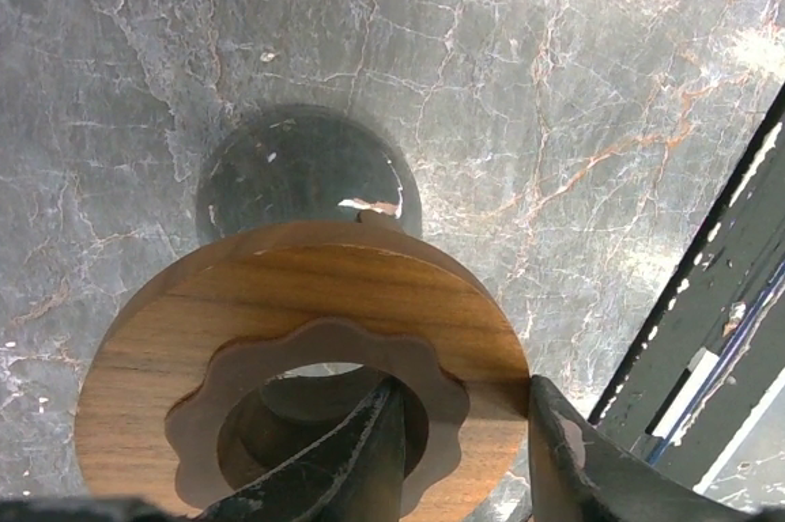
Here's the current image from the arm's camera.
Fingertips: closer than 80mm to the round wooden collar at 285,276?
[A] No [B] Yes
[B] Yes
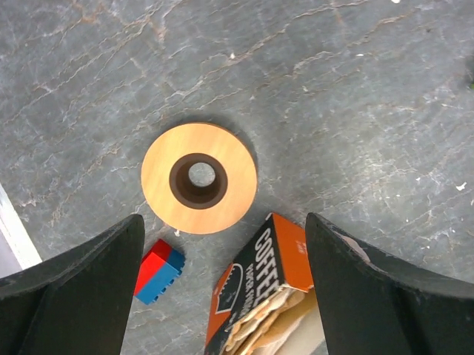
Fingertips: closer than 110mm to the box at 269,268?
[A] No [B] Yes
[A] No
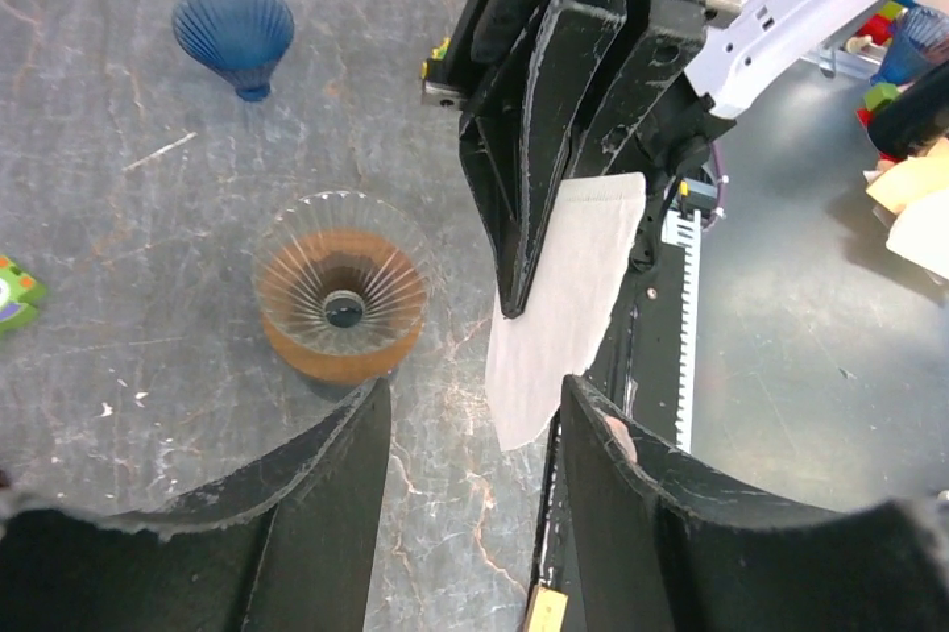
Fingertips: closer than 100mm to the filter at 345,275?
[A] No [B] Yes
[A] No
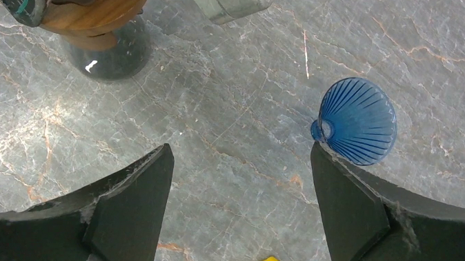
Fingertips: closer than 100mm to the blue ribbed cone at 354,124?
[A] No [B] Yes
[A] No
